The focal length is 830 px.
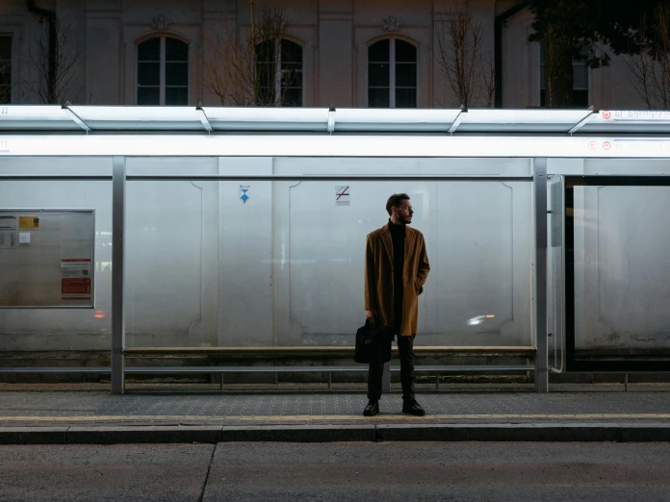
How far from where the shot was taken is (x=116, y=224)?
28.7 ft

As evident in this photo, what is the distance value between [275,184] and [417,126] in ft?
5.66

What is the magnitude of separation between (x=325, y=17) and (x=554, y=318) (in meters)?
8.02

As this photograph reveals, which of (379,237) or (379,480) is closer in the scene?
(379,480)

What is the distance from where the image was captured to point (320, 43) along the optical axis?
14.9 metres

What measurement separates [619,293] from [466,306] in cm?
169

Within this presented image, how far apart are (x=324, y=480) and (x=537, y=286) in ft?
13.9

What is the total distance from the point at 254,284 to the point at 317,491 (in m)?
4.39

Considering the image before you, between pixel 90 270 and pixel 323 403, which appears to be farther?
pixel 90 270

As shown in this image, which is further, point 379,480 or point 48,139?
point 48,139

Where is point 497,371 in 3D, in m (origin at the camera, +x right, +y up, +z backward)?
(1.77, -1.32, -9.07)

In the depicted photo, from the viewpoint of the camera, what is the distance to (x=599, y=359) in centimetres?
878

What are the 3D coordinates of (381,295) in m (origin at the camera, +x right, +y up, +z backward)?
(0.42, -0.40, -7.50)

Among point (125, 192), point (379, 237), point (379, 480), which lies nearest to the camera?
point (379, 480)

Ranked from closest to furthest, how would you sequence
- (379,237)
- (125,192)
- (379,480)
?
(379,480) → (379,237) → (125,192)

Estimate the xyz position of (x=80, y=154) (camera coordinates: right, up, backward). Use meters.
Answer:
(-2.64, 1.00, -8.58)

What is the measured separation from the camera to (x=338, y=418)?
7321mm

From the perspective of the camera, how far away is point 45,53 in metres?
14.3

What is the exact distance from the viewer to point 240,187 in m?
9.44

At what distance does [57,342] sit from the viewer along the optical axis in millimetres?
9625

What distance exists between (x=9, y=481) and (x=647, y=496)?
416cm

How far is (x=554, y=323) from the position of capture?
9.12 m

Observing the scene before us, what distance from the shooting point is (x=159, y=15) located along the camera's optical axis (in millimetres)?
14884
